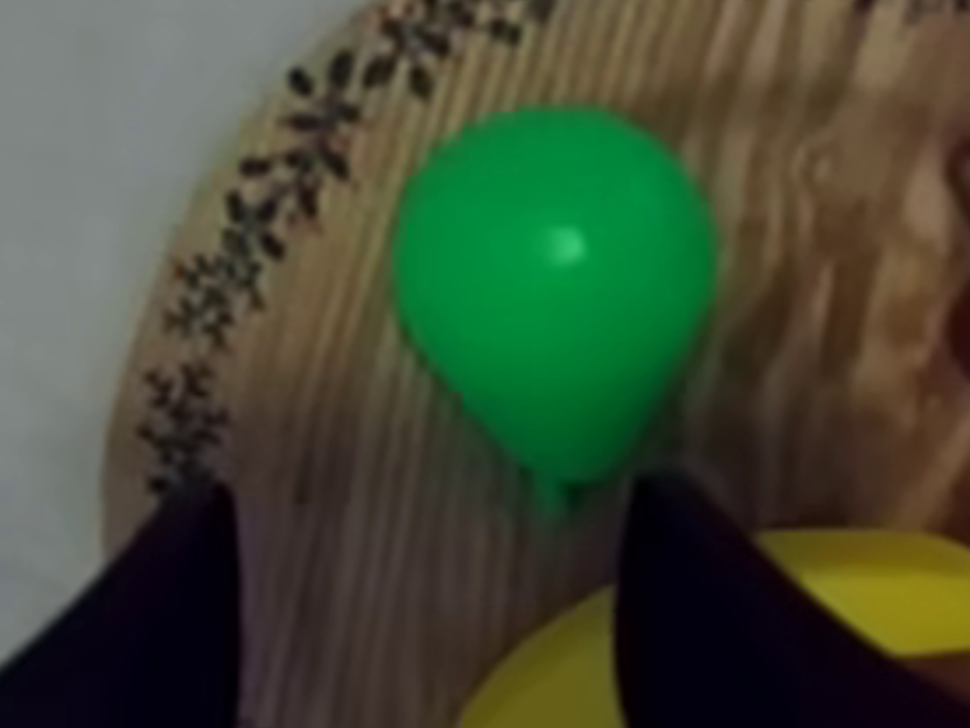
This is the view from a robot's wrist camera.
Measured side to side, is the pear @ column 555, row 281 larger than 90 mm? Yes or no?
no
